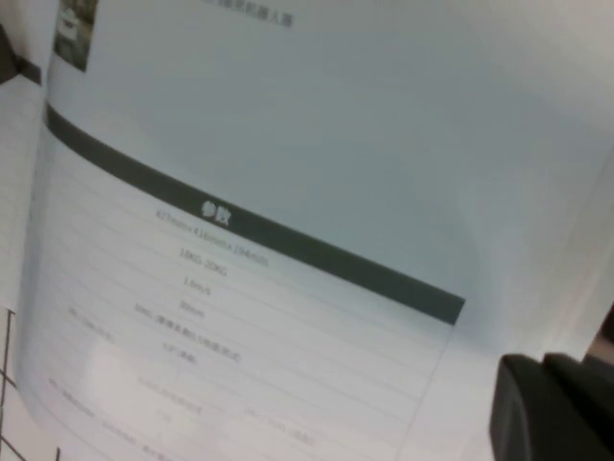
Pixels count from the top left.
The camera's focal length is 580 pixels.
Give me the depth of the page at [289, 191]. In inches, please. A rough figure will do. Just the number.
6

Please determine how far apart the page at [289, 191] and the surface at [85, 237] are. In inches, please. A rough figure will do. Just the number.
3

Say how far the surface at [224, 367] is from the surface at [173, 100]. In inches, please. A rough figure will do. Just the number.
3

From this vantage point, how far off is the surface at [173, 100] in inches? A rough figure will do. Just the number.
6

